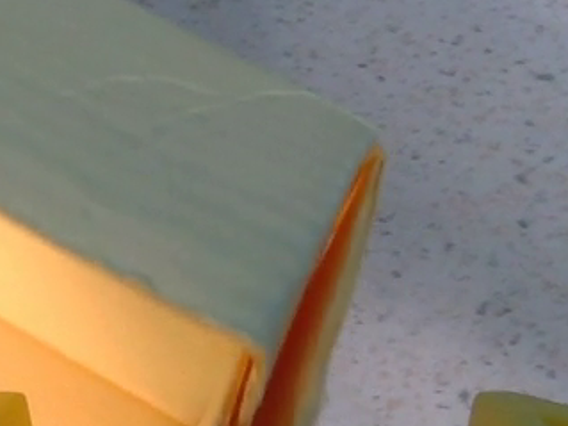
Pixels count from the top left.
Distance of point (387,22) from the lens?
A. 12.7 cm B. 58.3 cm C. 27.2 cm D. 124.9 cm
C
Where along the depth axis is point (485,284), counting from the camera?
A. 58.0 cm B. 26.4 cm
B
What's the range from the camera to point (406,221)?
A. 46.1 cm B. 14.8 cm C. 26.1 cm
C
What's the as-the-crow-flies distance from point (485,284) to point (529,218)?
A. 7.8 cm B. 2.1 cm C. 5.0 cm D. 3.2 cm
D
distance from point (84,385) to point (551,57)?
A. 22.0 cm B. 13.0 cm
A
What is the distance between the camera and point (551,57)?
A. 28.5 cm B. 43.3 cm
A
